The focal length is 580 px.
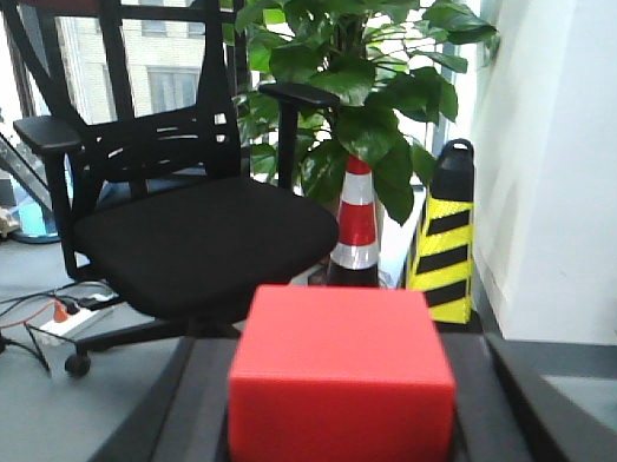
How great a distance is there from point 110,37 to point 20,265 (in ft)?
3.34

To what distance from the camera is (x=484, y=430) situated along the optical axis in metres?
0.09

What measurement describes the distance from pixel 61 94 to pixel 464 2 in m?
1.27

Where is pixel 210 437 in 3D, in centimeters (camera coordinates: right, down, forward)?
(-1.4, 3.0, 8.6)

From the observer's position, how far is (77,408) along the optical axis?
58.05 inches

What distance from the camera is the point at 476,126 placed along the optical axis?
1.89 metres

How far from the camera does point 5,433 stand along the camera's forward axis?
55.57 inches

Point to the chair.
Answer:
[207, 230]

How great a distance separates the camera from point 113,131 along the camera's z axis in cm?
138.1

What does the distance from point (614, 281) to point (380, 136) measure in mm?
680

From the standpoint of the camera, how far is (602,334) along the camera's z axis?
4.748ft

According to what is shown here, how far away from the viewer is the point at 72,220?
4.057 feet

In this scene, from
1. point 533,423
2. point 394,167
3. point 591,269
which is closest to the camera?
point 533,423

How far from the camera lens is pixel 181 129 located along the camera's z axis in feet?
4.90

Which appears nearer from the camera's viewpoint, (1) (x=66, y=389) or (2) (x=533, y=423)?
(2) (x=533, y=423)

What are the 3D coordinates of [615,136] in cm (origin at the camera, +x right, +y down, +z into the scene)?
(66.1, -20.5, 123.2)

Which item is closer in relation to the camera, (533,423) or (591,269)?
(533,423)

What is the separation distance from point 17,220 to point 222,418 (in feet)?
7.98
